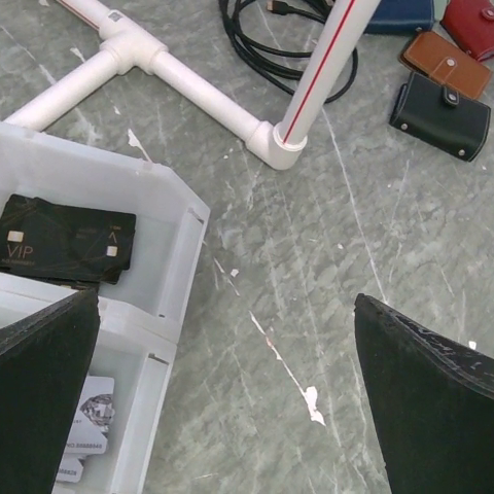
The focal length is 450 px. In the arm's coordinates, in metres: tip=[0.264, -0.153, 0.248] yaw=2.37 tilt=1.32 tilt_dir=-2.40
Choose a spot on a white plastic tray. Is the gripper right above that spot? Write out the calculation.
White plastic tray: pixel (21, 162)
Where the gripper would land: (174, 387)
Error right in the image ≈ -0.136 m
Error up in the image ≈ 0.160 m
Image right, in the arm's axes = (cos(yaw), sin(yaw)) = (cos(2.37), sin(2.37)) = (-0.717, 0.697)
Image up, in the arm's axes = (-sin(yaw), cos(yaw)) = (-0.697, -0.717)
Move = error right * image right + error up * image up = -0.136 * (-0.717, 0.697) + 0.160 * (-0.697, -0.717) = (-0.014, -0.210) m
Target = tip + move = (0.264, -0.153) + (-0.014, -0.210) = (0.250, -0.363) m
Length of the move = sqrt((-0.014)^2 + (-0.210)^2) = 0.210 m
Lined up (within 0.02 m)? 0.210 >= 0.02, so no
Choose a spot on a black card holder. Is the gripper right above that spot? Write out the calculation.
Black card holder: pixel (442, 117)
Where the gripper would land: (174, 387)
Error right in the image ≈ 0.274 m
Error up in the image ≈ 0.297 m
Image right, in the arm's axes = (cos(yaw), sin(yaw)) = (cos(2.37), sin(2.37)) = (-0.717, 0.697)
Image up, in the arm's axes = (-sin(yaw), cos(yaw)) = (-0.697, -0.717)
Move = error right * image right + error up * image up = 0.274 * (-0.717, 0.697) + 0.297 * (-0.697, -0.717) = (-0.403, -0.022) m
Target = tip + move = (0.264, -0.153) + (-0.403, -0.022) = (-0.139, -0.175) m
Length of the move = sqrt((-0.403)^2 + (-0.022)^2) = 0.404 m
Lined up (within 0.02 m)? 0.404 >= 0.02, so no
